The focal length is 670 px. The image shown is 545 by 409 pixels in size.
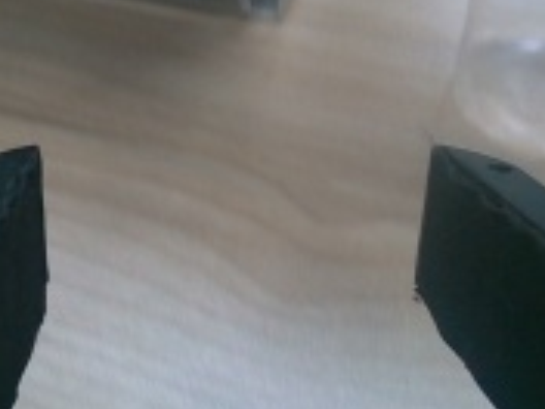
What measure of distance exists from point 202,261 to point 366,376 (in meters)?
0.048

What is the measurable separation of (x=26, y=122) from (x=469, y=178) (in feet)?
0.493

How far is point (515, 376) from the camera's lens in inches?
3.17

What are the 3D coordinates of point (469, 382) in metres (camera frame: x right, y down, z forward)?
(0.042, 0.039, 0.159)

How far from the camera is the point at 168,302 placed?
0.167 m

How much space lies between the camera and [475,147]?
0.198m

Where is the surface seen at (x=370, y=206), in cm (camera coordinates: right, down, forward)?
(2.5, 0.0, 18.5)

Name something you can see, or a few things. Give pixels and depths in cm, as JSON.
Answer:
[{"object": "table", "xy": [233, 249], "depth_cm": 17.6}]

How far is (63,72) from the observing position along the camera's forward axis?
0.211 metres

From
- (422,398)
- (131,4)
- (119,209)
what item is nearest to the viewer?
(422,398)

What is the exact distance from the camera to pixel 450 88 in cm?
21.1

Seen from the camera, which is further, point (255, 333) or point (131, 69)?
point (131, 69)

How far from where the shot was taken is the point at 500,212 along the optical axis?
82 millimetres

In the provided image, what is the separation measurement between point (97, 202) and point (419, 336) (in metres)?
0.089

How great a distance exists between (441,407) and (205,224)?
0.070 m

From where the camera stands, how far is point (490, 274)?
0.085m

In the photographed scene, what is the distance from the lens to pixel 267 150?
0.639ft

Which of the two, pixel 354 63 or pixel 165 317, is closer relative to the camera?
pixel 165 317
